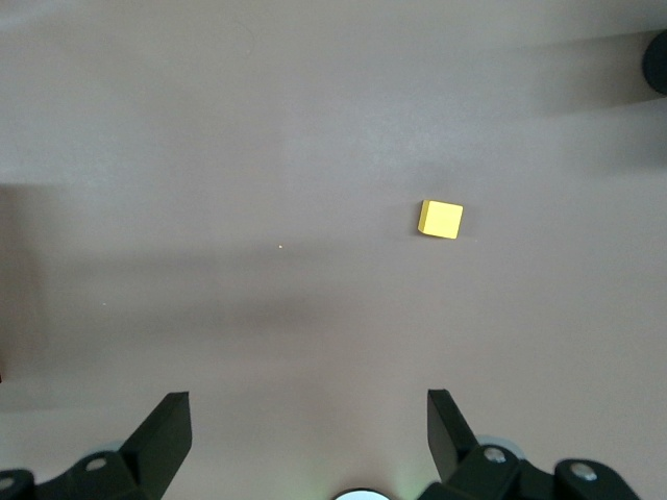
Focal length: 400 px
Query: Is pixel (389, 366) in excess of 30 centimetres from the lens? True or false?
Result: true
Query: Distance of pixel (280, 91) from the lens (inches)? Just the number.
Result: 23.9
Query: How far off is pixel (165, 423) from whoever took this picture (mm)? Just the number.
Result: 128
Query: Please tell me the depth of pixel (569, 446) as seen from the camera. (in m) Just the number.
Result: 0.694
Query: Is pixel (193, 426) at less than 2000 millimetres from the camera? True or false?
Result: true
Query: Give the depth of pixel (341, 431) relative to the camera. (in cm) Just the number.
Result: 70.2
